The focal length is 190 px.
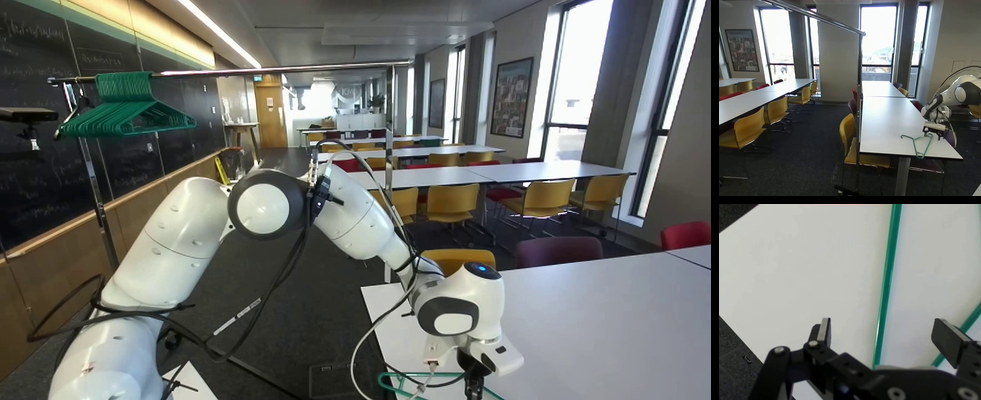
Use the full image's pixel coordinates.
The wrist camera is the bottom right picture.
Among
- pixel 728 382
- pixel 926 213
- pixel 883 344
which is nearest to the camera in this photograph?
pixel 926 213

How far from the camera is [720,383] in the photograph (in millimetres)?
1211

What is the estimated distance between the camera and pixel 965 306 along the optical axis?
0.217 metres

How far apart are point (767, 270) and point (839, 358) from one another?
5.85 inches

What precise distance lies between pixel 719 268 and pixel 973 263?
27.0cm

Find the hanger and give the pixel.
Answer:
(887, 277)

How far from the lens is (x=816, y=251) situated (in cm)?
19.3

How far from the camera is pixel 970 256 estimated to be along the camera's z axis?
0.645 ft

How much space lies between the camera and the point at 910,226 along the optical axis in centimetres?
18.5

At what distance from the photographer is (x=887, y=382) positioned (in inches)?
3.09

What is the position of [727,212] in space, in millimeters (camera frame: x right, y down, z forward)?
(-564, -413, 844)

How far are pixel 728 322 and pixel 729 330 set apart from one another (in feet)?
3.348

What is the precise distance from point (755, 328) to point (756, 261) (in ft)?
0.272

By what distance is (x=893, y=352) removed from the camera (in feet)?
0.785

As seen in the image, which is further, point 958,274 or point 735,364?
point 735,364

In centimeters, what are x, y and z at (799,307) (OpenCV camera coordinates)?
(-5.9, 0.7, 21.6)

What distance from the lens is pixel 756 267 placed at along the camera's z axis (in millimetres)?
198

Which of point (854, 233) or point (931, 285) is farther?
point (931, 285)
